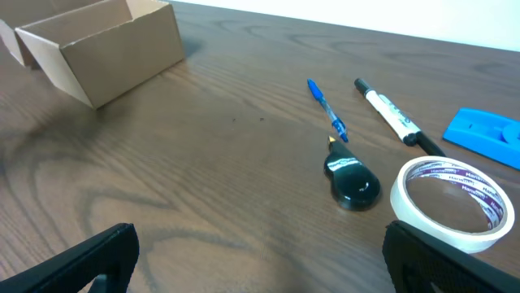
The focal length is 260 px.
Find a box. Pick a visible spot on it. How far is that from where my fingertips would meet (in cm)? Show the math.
Where the fingertips would meet: pixel (257, 242), depth ≈ 9.5 cm
Box: pixel (103, 45), depth ≈ 36.8 cm
Forward = object depth - fingertip depth = 36.8 - 9.5 = 27.3 cm
Right of the fingertips ≈ -21.6 cm
Down from the fingertips ≈ -17.4 cm
Straight-line distance = √(forward² + right² + down²) = √(27.3² + (-21.6)² + (-17.4)²) = 38.9 cm
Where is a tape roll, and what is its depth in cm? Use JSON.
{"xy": [443, 168], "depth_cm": 26.4}
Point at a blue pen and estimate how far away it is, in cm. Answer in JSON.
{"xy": [338, 125], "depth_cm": 33.0}
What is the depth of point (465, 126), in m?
0.298
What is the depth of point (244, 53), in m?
0.506
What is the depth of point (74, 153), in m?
0.335
